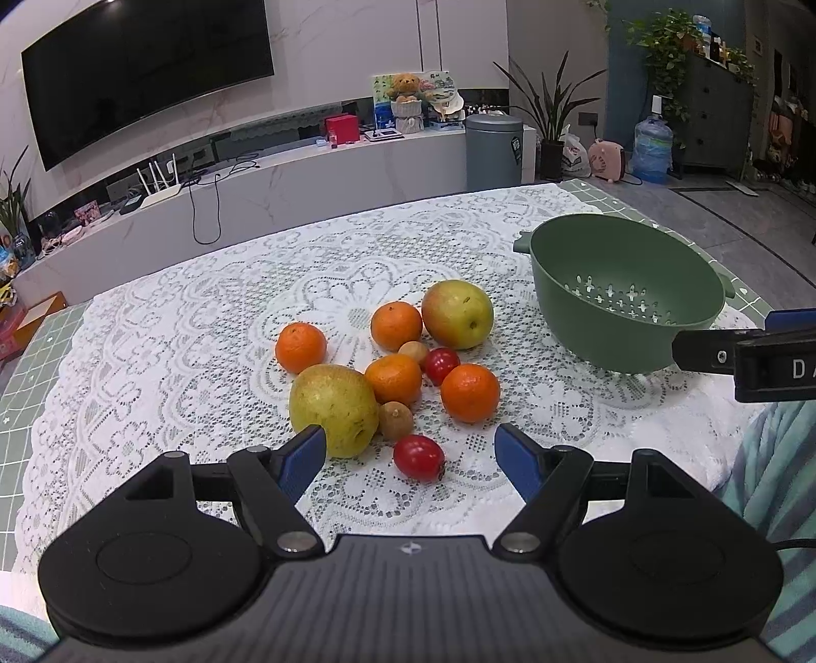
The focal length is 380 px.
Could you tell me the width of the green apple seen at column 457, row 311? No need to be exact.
Approximately 6 cm.

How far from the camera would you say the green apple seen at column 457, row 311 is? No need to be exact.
31 cm.

